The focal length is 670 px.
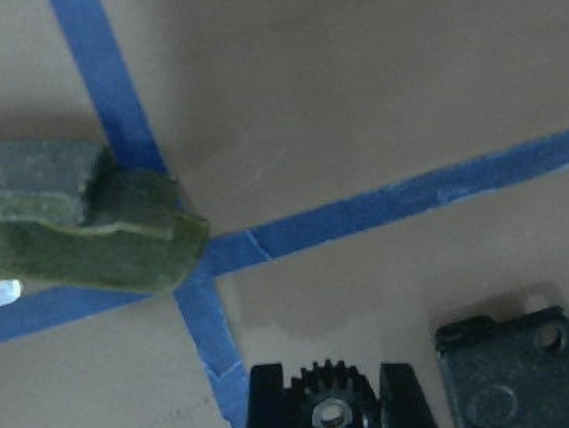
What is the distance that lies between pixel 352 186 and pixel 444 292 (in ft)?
0.131

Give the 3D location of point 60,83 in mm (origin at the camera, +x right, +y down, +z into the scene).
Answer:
(-48, -28, 142)

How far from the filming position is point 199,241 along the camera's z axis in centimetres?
13.9

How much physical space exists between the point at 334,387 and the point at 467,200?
0.180 ft

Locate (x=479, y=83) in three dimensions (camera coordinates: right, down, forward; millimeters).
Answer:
(45, -30, 154)

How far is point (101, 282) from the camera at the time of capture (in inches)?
5.55

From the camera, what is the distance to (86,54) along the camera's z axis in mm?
141

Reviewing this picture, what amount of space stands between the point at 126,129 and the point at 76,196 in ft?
0.088

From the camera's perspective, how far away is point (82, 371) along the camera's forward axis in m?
0.172

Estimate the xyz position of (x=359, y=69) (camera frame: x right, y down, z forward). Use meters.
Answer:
(0.017, -0.032, 0.149)

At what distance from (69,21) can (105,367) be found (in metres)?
0.086

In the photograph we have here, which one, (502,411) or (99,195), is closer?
(99,195)

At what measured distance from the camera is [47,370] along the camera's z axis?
171 mm

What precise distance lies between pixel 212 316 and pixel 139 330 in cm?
1.8

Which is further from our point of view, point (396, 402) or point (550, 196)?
point (550, 196)

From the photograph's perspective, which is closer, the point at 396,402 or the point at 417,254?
the point at 396,402

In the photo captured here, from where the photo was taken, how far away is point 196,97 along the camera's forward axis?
0.483ft

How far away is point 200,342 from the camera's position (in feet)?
0.568

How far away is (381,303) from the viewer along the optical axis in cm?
17.5

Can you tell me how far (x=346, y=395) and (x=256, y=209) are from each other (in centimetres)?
4.7

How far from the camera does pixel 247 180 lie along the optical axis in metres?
0.157
